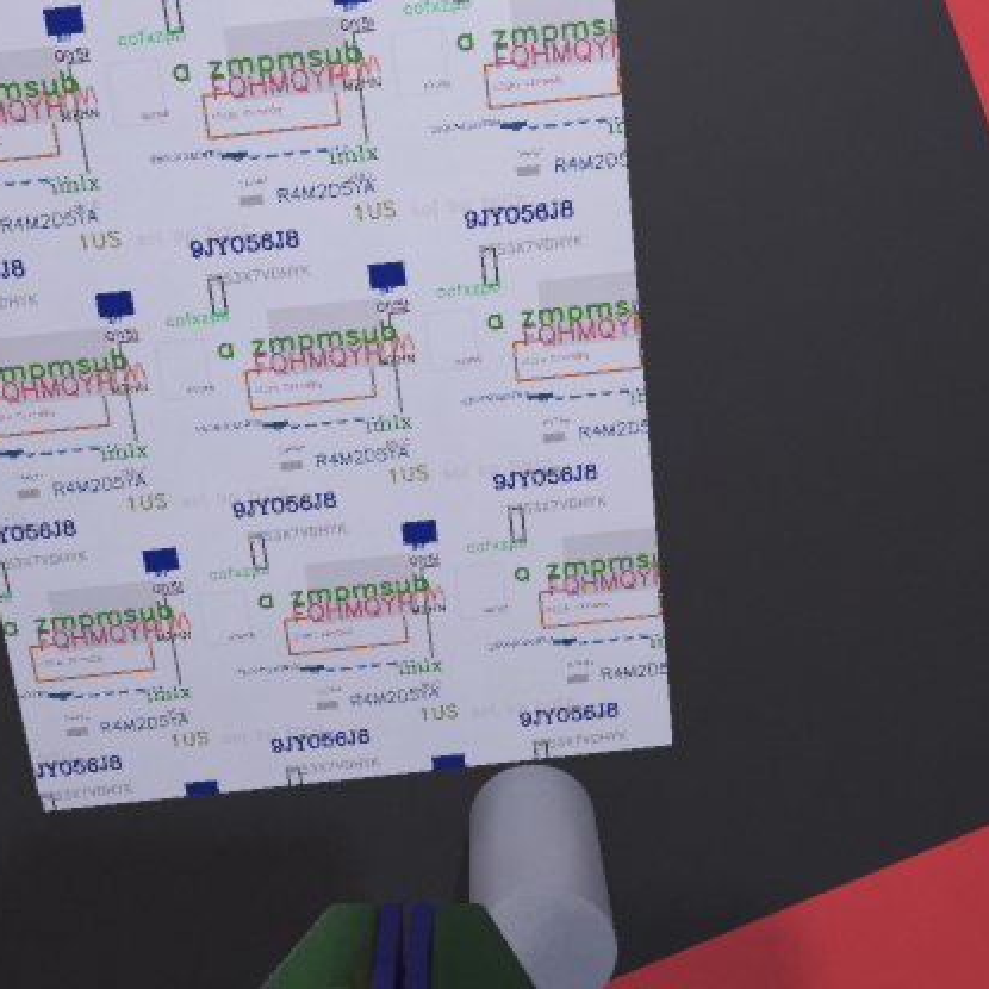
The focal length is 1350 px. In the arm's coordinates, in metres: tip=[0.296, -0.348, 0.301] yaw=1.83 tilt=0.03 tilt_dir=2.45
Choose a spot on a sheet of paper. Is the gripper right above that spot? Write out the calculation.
Sheet of paper: at (282, 299)
Where the gripper would land: (445, 361)
Offset right in the picture: about -0.050 m
Offset up in the picture: about 0.019 m
Picture right, in the arm's axes = (cos(yaw), sin(yaw)) = (cos(1.83), sin(1.83)) = (-0.256, 0.967)
Picture up, in the arm's axes = (-sin(yaw), cos(yaw)) = (-0.967, -0.256)
Move = offset right * picture right + offset up * picture up = -0.050 * (-0.256, 0.967) + 0.019 * (-0.967, -0.256) = (-0.006, -0.053) m
Goal = tip + move = (0.296, -0.348) + (-0.006, -0.053) = (0.290, -0.401) m
Distance to move = sqrt((-0.006)^2 + (-0.053)^2) = 0.053 m
Lined up (within 0.02 m)? 0.053 >= 0.02, so no
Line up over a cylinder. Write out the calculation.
Cylinder: at (544, 875)
Where the gripper would land: (445, 361)
Offset right in the picture: about 0.027 m
Offset up in the picture: about -0.137 m
Picture right, in the arm's axes = (cos(yaw), sin(yaw)) = (cos(1.83), sin(1.83)) = (-0.256, 0.967)
Picture up, in the arm's axes = (-sin(yaw), cos(yaw)) = (-0.967, -0.256)
Move = offset right * picture right + offset up * picture up = 0.027 * (-0.256, 0.967) + (-0.137) * (-0.967, -0.256) = (0.126, 0.061) m
Goal = tip + move = (0.296, -0.348) + (0.126, 0.061) = (0.422, -0.287) m
Distance to move = sqrt(0.126^2 + 0.061^2) = 0.140 m
Lined up already (within 0.02 m)? 0.140 >= 0.02, so no
